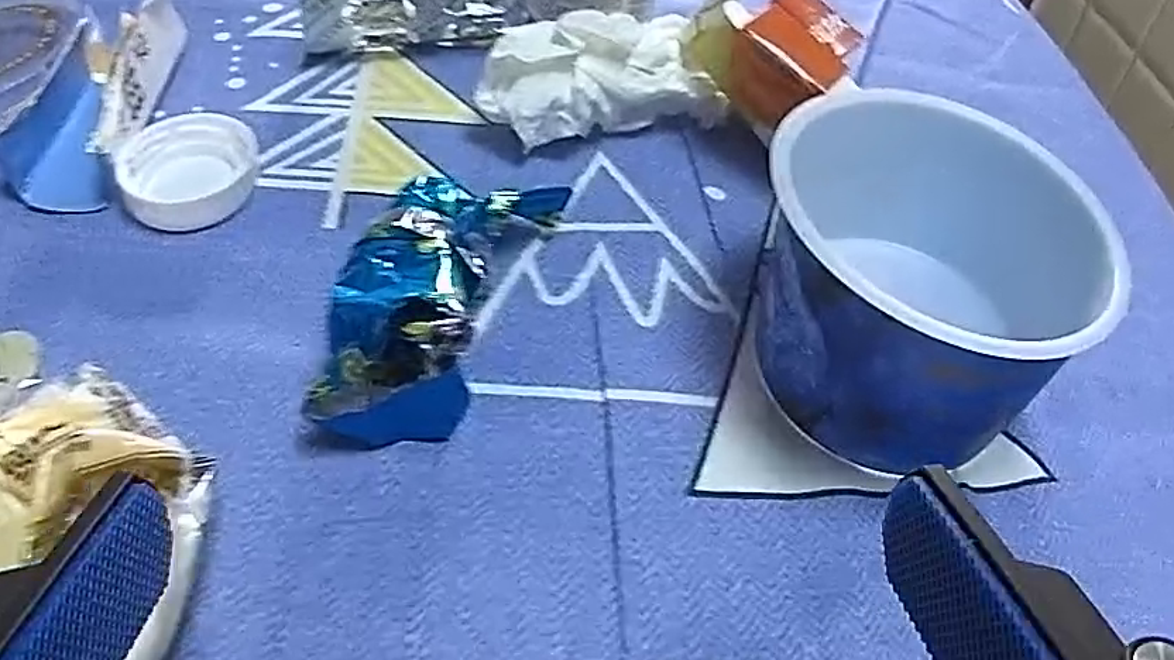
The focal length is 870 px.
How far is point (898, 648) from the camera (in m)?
0.150
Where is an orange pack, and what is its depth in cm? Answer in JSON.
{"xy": [790, 47], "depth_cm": 23.0}
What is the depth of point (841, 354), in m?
0.165
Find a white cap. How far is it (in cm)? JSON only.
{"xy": [186, 174], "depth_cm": 23.5}
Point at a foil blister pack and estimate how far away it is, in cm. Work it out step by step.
Location: (409, 11)
Edges: (301, 18), (525, 1)
Apparent span = sqrt((525 - 301)^2 + (18 - 1)^2) = 225 px
Actual span: about 7.5 cm
Distance from the camera = focal length * actual span / apparent span = 870 * 7.5 / 225 = 29.0 cm
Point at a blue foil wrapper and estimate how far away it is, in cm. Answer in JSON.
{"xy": [409, 308], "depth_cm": 15.9}
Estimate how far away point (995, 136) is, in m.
0.194
